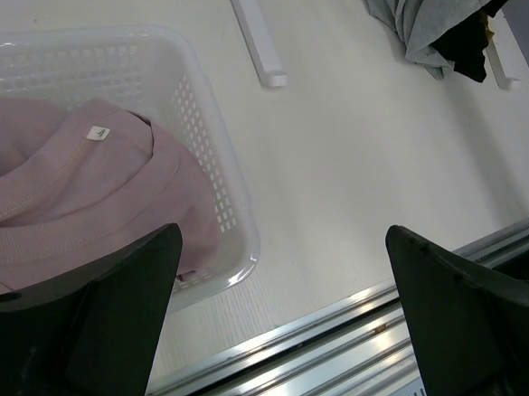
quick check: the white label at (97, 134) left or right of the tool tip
left
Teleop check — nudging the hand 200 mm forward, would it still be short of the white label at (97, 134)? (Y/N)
N.
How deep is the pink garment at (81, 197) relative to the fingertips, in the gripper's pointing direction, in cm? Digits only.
7
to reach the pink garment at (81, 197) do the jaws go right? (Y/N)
N.
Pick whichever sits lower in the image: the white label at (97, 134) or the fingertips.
The fingertips.
